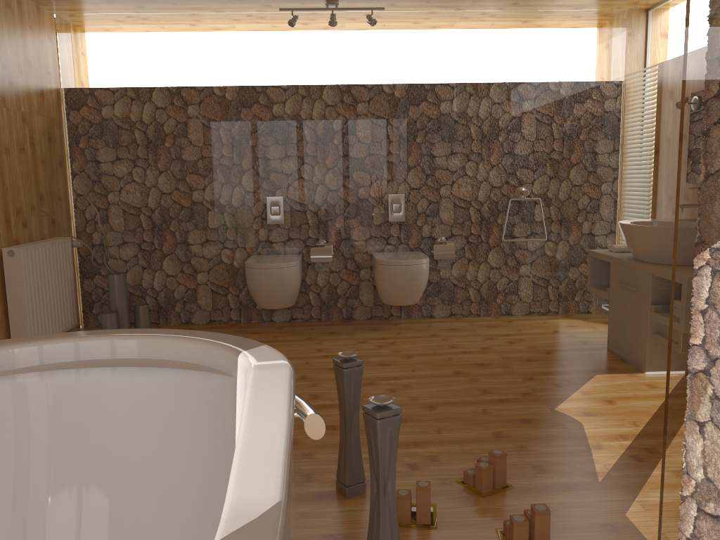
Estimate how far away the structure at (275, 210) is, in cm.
450.5
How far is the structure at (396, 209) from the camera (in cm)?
453.8
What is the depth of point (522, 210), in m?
4.457
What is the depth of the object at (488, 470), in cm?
212.5
